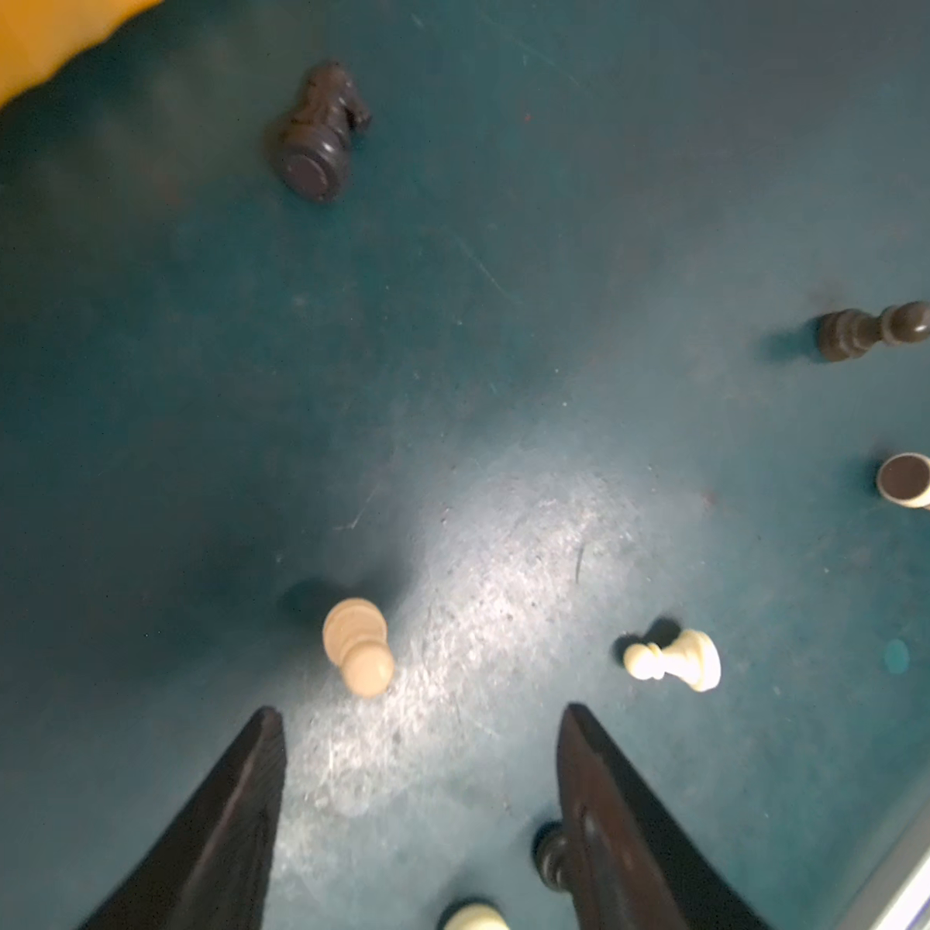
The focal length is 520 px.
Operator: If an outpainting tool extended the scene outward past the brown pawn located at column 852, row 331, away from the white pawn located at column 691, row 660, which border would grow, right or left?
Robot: Right
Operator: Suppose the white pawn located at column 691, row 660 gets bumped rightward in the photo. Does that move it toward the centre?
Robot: No
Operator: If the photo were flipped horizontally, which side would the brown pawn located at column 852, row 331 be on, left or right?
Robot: Left
